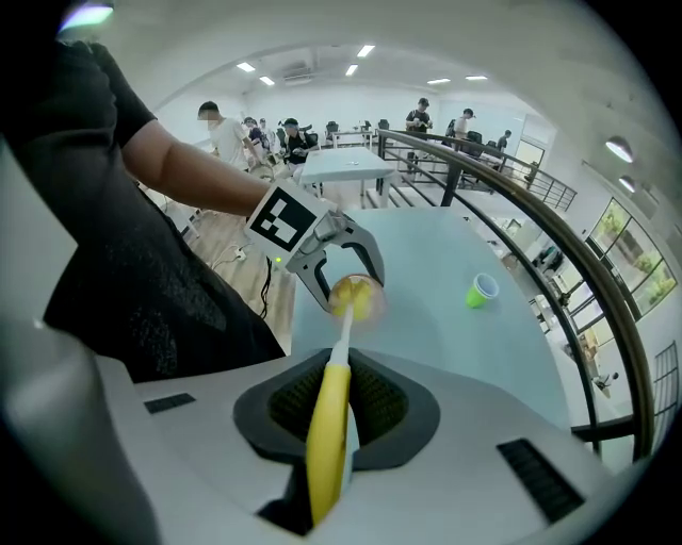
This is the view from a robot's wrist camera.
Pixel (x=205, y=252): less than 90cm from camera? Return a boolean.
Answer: False
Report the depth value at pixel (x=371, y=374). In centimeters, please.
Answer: 8cm.
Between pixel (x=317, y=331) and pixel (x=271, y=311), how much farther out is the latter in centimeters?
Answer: 91cm.
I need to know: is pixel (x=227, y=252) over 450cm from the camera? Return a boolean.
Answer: False
